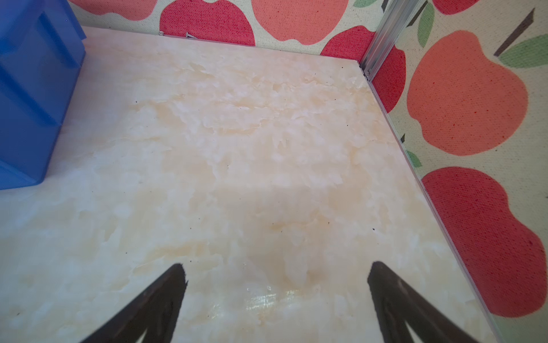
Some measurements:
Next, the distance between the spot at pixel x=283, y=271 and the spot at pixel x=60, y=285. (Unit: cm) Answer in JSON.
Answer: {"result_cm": 18.4}
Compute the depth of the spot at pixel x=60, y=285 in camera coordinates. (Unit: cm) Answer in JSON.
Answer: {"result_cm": 15.5}
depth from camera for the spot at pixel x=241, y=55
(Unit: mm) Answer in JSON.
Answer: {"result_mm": 356}
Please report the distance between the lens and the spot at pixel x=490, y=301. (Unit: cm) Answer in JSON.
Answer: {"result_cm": 24.8}
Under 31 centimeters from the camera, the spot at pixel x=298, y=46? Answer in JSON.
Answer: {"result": false}
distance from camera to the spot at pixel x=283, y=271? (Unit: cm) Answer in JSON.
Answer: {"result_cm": 18.9}
